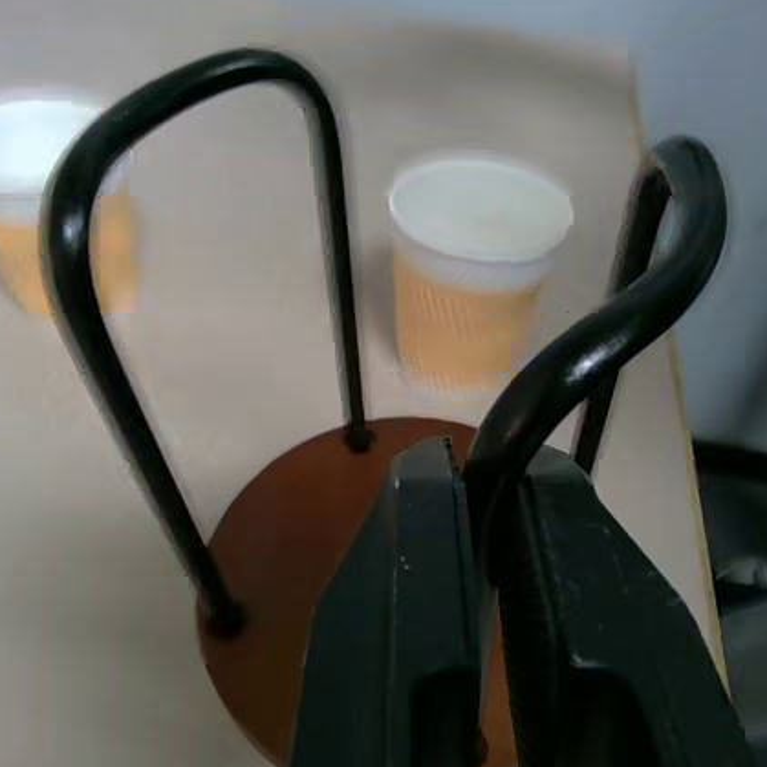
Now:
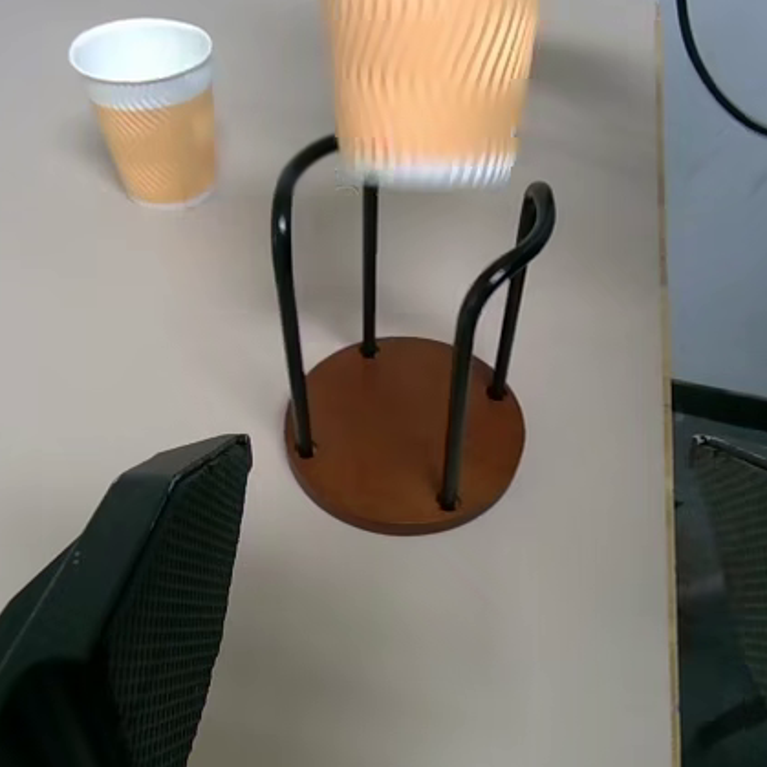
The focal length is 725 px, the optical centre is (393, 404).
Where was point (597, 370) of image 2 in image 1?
hidden
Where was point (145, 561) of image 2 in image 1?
on the gripper
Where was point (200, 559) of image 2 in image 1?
on the gripper
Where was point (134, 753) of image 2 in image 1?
on the gripper
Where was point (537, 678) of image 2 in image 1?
out of view
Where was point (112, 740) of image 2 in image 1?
on the gripper
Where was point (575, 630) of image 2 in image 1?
out of view
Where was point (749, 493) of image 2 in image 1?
on the gripper
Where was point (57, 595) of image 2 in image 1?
on the gripper
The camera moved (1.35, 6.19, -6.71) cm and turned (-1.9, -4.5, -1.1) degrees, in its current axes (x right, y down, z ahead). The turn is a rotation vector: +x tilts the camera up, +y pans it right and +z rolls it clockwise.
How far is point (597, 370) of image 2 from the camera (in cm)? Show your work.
Match in image 1: hidden, so can't triangulate
Depth: about 34.8 cm
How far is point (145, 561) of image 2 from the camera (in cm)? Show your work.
Match in image 1: it moves with the camera, so can't triangulate
Depth: about 6.7 cm
